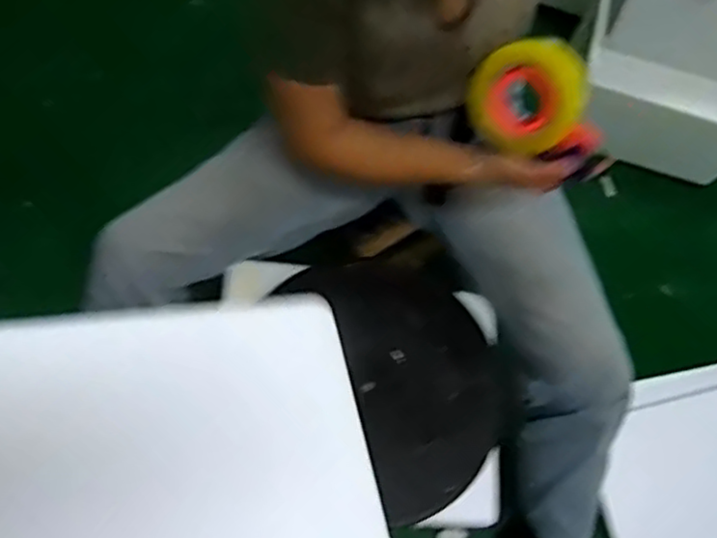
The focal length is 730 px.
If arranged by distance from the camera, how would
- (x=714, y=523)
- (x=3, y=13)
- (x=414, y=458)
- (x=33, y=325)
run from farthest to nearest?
1. (x=3, y=13)
2. (x=714, y=523)
3. (x=414, y=458)
4. (x=33, y=325)

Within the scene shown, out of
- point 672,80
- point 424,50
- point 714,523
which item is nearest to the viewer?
point 424,50

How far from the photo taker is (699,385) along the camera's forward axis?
130.5 cm

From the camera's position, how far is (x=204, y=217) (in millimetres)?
1033

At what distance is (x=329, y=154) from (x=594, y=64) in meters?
0.75

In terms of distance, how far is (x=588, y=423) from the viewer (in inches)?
40.26

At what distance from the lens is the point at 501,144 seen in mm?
872

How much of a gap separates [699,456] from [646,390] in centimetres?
14.1

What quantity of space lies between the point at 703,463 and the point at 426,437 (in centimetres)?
57.1

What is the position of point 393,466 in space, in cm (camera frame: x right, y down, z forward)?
(4.8, 27.3, 99.1)

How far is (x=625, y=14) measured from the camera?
4.331 feet

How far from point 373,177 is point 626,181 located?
0.79 meters

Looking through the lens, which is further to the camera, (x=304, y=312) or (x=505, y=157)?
(x=505, y=157)

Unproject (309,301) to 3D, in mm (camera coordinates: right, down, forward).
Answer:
(-34, 23, 504)

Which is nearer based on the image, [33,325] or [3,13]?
[33,325]

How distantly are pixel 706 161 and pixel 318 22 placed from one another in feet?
3.04

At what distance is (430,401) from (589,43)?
0.80 m

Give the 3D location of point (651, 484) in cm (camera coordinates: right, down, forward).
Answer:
(51.9, 38.1, 126.7)

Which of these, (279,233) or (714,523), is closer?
(279,233)

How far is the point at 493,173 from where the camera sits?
868 mm

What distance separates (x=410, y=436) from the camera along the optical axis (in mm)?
1003

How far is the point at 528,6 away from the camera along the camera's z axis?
902 millimetres

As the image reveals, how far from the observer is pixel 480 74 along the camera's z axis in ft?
2.81
